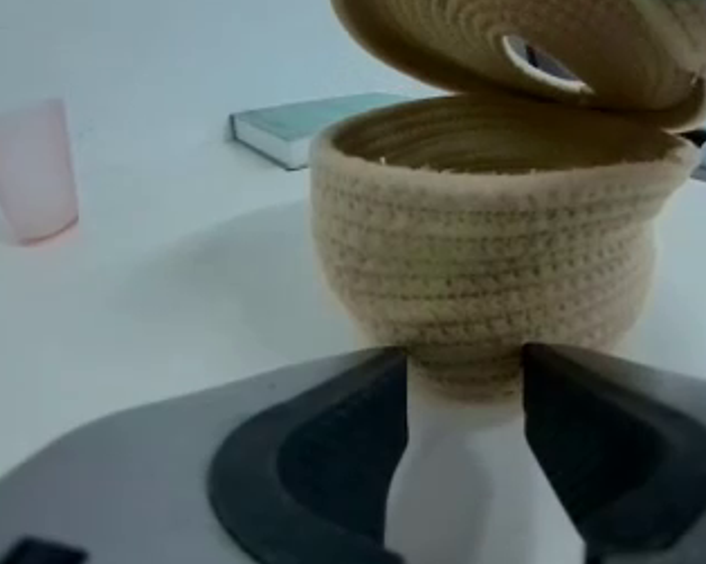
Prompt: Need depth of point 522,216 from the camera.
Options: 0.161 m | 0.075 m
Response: 0.075 m

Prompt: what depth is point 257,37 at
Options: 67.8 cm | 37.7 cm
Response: 37.7 cm

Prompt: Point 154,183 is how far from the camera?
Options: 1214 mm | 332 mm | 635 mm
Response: 332 mm

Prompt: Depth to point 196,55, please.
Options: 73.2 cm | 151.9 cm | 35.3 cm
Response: 35.3 cm

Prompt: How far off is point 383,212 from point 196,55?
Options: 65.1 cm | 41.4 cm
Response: 41.4 cm

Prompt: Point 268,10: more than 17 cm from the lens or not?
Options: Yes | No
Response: Yes

